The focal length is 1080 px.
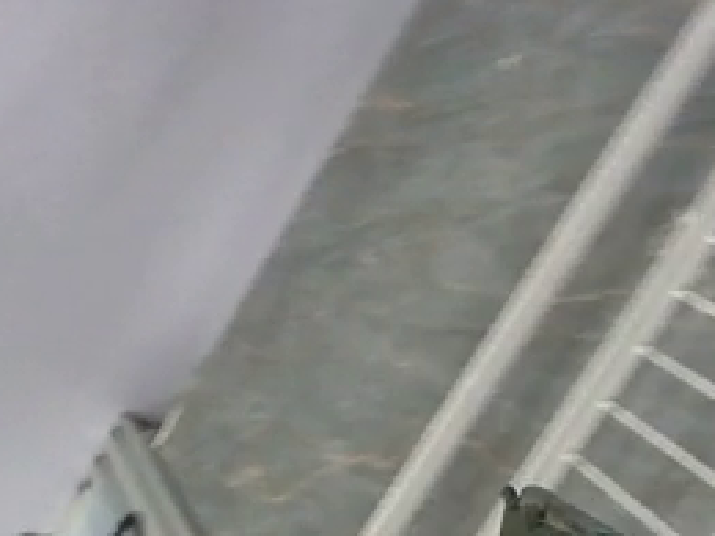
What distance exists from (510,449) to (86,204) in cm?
43.1

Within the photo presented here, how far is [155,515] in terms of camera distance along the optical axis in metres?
0.782

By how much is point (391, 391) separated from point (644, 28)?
0.242 metres

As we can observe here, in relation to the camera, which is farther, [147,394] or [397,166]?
[147,394]

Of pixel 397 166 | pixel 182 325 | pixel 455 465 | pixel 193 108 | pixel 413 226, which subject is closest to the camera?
pixel 455 465

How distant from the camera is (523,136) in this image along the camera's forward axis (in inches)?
25.96

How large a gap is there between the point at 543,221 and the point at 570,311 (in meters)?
0.067

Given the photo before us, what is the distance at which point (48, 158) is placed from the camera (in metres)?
0.812

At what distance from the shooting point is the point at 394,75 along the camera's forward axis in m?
0.804

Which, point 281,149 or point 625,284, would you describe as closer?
point 625,284

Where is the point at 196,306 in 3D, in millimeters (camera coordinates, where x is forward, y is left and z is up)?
(906, 137, -33)

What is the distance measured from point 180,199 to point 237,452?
8.99 inches

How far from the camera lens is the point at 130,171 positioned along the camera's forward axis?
2.769ft

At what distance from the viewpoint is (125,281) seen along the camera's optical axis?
2.860 feet

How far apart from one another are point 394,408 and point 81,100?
14.00 inches

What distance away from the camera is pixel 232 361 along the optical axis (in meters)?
0.812

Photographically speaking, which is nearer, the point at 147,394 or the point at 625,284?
the point at 625,284

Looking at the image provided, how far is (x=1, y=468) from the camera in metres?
0.879

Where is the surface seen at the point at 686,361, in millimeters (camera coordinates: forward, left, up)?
(496, -144, -43)

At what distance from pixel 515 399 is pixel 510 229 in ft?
0.361

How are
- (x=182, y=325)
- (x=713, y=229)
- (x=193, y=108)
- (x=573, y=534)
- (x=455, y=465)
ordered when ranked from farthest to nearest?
(x=182, y=325) → (x=193, y=108) → (x=455, y=465) → (x=713, y=229) → (x=573, y=534)

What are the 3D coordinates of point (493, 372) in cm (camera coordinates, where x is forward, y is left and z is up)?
(44.0, -5.4, -4.3)

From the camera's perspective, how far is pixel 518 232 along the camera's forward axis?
623mm
